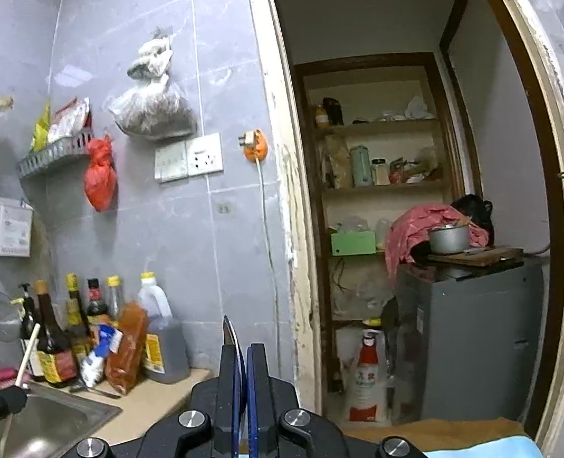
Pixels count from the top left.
i need the depth for the point at (461, 80)
I need it in m.
Answer:
roughly 1.48 meters
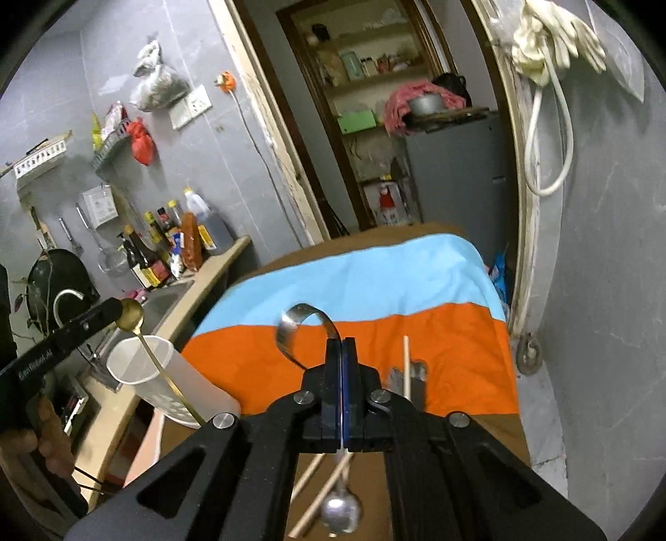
i need the depth for the point at (403, 117)
I need it in m.
Answer:
roughly 1.32 meters
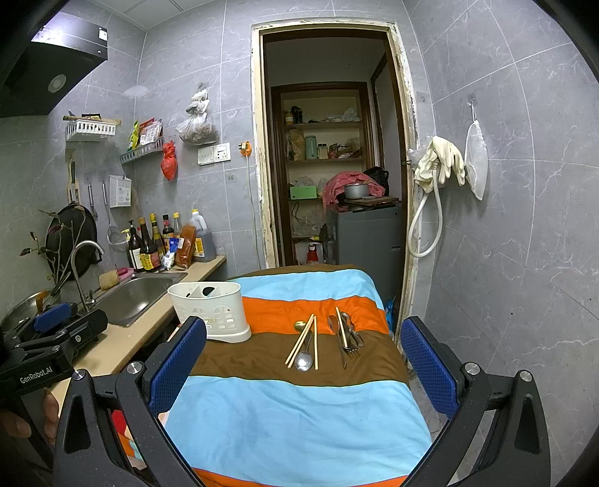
i need the depth for the point at (144, 204)
I need it in m.
Answer:
roughly 1.05 meters
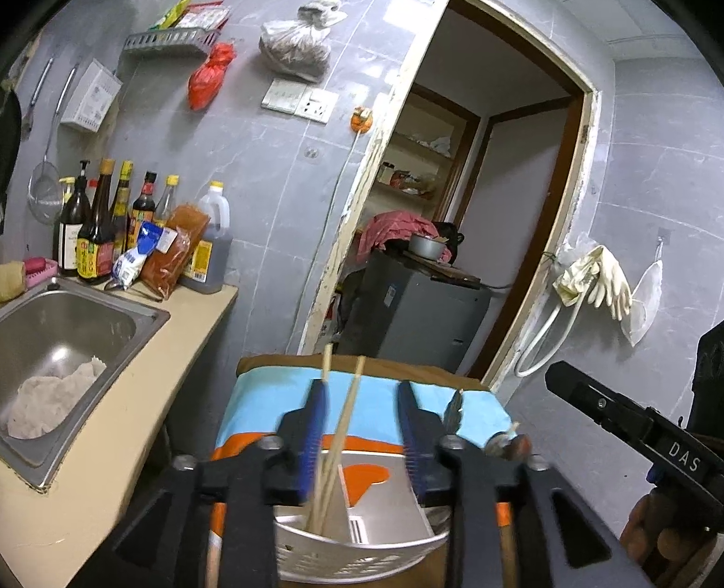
i need the depth for the point at (130, 297)
I need it in m.
Answer:
roughly 0.45 meters
